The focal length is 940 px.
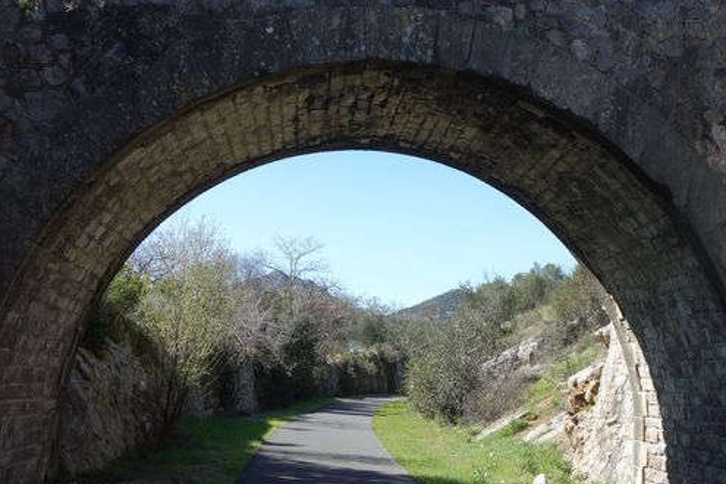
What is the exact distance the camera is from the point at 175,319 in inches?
700

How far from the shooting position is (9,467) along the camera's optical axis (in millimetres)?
9272

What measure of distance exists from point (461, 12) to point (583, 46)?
1.16 m

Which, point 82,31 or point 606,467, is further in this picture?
point 606,467

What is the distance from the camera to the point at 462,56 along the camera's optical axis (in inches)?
322

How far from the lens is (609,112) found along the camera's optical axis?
8288 millimetres

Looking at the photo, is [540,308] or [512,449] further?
[540,308]

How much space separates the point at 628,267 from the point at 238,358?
20731 millimetres

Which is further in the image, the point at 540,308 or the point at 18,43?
the point at 540,308

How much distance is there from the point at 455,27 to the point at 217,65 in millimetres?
2083

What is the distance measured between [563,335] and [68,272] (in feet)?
58.3

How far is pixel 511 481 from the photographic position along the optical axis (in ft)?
42.2

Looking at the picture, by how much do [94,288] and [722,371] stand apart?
21.7 feet

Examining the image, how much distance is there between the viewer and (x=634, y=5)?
854cm

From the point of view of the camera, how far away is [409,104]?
919 cm

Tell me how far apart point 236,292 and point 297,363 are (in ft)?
11.8

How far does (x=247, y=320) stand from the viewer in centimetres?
3167

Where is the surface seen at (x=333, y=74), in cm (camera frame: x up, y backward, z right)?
(152, -853, -26)

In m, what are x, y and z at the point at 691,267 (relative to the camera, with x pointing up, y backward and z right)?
(-0.25, -8.74, 3.14)

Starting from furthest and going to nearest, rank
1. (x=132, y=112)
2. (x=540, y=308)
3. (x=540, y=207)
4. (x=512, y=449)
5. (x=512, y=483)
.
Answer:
(x=540, y=308), (x=512, y=449), (x=512, y=483), (x=540, y=207), (x=132, y=112)

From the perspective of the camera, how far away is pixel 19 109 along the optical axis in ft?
27.0

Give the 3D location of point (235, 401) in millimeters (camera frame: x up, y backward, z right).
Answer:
(-4849, -28978, -3864)

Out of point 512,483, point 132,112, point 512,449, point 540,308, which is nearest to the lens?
point 132,112
